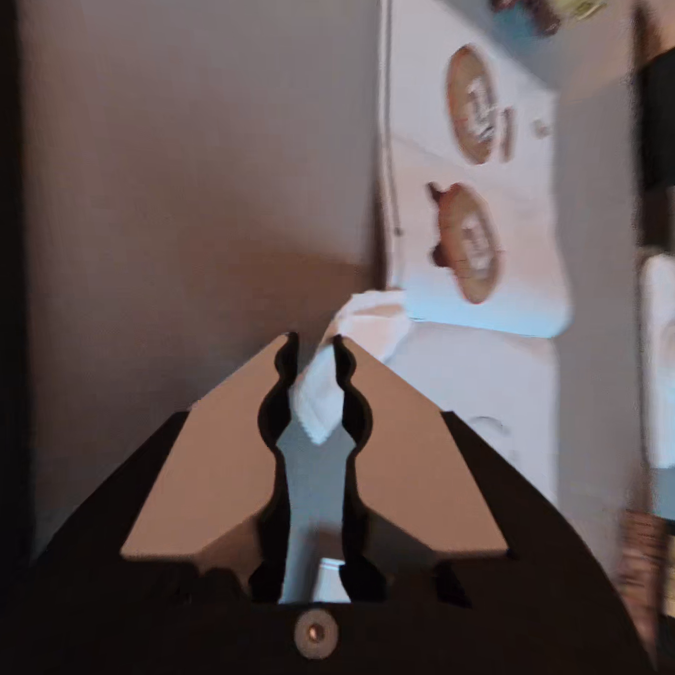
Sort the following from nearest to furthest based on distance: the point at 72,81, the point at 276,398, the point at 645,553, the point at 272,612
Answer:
1. the point at 272,612
2. the point at 276,398
3. the point at 72,81
4. the point at 645,553

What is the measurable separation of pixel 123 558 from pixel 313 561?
0.128 meters

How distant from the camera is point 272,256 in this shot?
16.8 cm

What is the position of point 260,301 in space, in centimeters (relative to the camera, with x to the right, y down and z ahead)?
(-3.3, -1.4, 16.3)

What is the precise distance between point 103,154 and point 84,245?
33mm

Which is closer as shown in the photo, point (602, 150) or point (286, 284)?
point (286, 284)

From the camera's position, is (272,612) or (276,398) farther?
(276,398)

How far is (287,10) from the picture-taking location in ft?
0.604

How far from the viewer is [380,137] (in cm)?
20.9

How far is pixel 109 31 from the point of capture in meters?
0.139

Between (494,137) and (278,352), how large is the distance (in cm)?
24.0

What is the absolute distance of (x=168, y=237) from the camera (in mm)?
144

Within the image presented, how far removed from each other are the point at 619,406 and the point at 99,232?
1.399ft

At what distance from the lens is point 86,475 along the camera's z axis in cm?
12.0

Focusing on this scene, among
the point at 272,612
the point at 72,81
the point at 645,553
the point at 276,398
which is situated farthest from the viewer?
the point at 645,553

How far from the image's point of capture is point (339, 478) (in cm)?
17.7

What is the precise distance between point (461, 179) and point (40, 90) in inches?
8.32

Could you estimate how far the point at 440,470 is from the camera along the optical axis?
78 millimetres

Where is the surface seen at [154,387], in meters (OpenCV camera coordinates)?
(-0.068, 0.019, 0.135)

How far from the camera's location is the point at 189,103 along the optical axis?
154 millimetres

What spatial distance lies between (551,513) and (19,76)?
7.24 inches

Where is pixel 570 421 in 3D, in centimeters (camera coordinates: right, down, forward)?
(18.6, 6.9, 30.6)

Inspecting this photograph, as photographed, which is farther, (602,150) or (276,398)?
(602,150)
